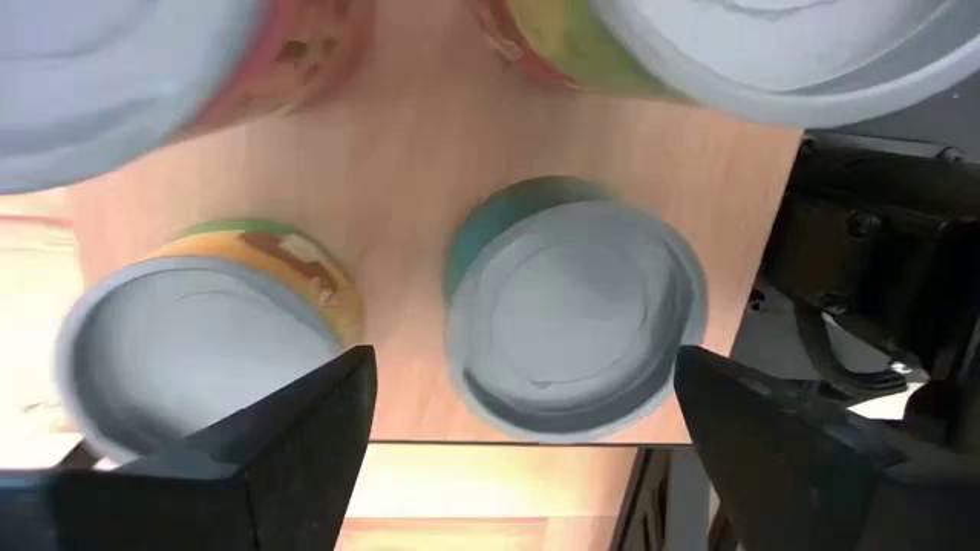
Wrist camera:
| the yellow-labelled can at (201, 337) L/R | Left |
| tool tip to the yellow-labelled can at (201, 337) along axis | 6mm |
